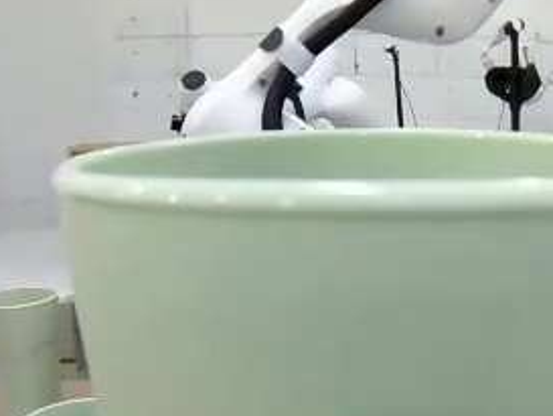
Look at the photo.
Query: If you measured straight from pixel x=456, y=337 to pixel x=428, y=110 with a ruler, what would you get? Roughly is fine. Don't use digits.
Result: Three hundred thirty-six centimetres.
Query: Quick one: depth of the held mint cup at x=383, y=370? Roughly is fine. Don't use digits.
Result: Six centimetres.
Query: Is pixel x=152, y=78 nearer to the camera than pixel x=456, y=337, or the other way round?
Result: Pixel x=456, y=337.
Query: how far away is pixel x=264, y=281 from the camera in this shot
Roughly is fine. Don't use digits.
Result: Six centimetres.
